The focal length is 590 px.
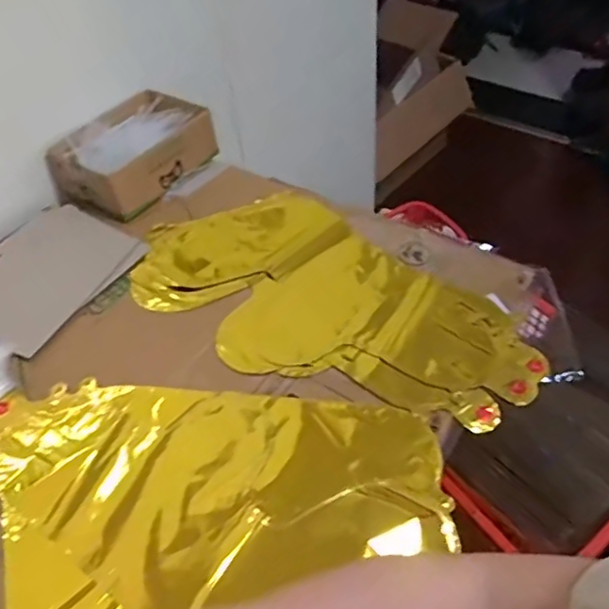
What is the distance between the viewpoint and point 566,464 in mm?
789

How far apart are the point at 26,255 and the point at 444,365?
1.719 feet

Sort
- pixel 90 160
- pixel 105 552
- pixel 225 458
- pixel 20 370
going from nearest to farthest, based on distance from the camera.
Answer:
pixel 105 552 < pixel 225 458 < pixel 20 370 < pixel 90 160

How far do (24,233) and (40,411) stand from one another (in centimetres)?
29.7

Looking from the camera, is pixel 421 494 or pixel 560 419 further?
pixel 560 419

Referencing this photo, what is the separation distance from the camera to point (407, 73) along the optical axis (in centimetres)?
180.8

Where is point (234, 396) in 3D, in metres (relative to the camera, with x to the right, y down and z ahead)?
(-0.067, 0.087, 0.560)

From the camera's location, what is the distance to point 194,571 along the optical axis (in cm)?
45.9

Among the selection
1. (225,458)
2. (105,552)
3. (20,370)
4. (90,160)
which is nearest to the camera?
(105,552)

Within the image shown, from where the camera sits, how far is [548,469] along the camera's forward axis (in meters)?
0.789

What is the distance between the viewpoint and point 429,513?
487mm

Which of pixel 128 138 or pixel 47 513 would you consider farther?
pixel 128 138

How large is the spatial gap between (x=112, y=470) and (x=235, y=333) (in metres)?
0.173

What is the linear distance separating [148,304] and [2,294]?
0.615ft

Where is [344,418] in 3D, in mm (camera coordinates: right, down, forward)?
(37, 104, 541)

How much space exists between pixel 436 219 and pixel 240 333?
65.5cm

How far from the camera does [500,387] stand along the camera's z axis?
560 millimetres

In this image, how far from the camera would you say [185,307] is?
2.138ft

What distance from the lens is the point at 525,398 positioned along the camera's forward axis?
1.815ft

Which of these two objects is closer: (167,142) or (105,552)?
(105,552)

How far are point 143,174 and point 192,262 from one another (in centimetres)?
15.3

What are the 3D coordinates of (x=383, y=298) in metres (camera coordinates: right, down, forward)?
(0.084, -0.007, 0.630)

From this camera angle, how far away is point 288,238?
2.272 ft
